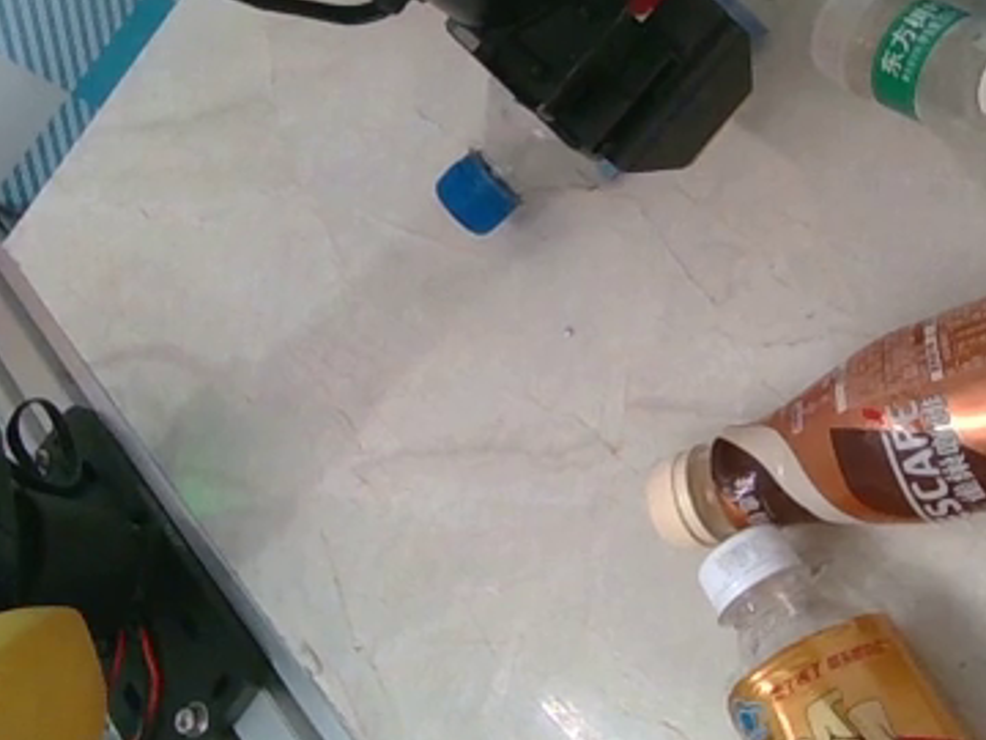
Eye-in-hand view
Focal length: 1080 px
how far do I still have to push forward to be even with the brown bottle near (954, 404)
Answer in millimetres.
179 mm.
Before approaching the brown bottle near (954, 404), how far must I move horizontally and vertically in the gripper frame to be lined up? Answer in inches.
4 in to the right, 4 in down.
